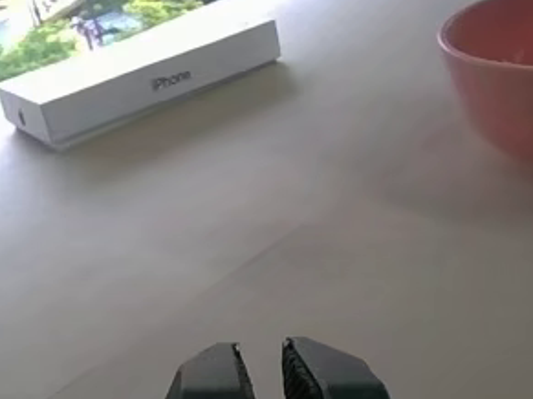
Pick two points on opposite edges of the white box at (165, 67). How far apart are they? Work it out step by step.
Real span ~ 18.6 cm
Endpoints: (13, 122), (275, 28)
Apparent span = sqrt((275 - 13)**2 + (122 - 28)**2) = 278 px
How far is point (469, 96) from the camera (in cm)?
28.2
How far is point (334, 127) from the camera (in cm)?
38.5
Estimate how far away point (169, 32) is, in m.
0.554
